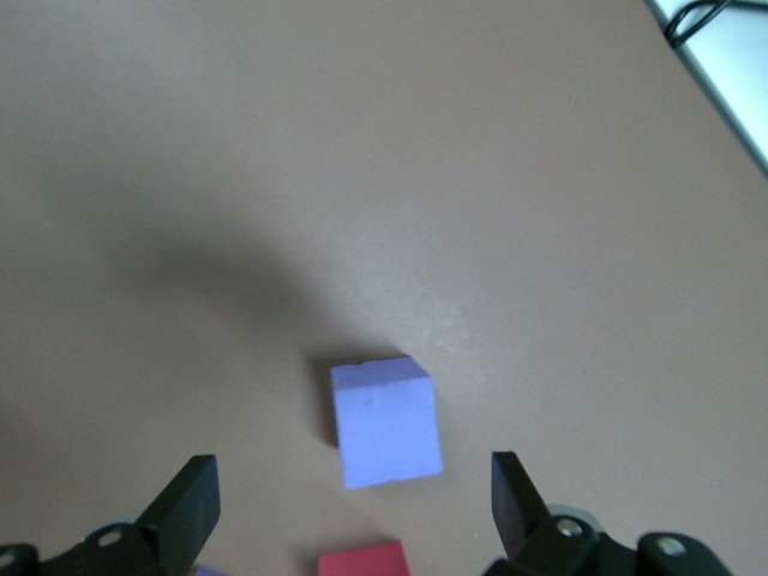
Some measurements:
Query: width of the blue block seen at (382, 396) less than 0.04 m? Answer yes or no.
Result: No.
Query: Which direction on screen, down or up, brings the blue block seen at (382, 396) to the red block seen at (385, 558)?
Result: Down.
